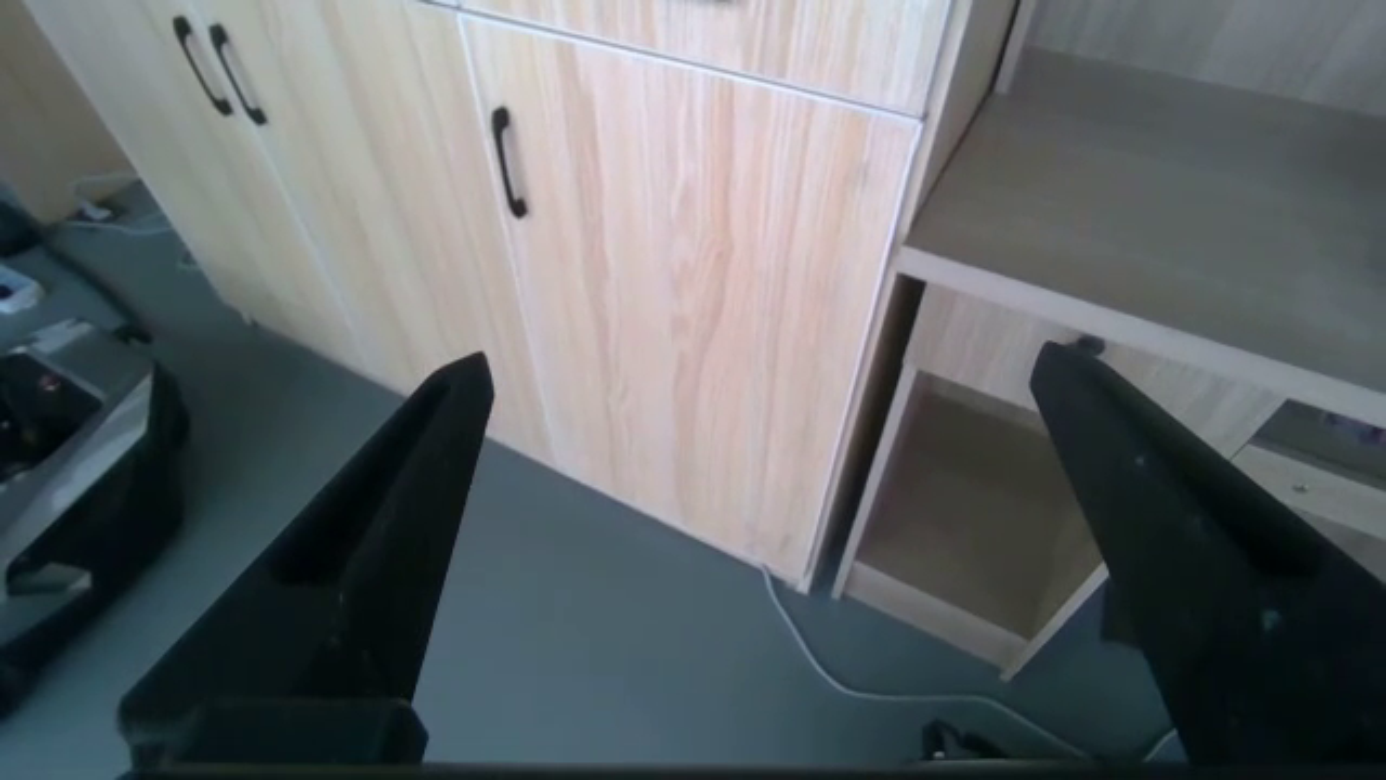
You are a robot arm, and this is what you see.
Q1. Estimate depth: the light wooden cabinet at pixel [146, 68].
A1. 96.4 cm

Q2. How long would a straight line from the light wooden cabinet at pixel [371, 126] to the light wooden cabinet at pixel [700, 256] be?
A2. 44.2 cm

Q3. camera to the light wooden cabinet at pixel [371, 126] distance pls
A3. 83.0 cm

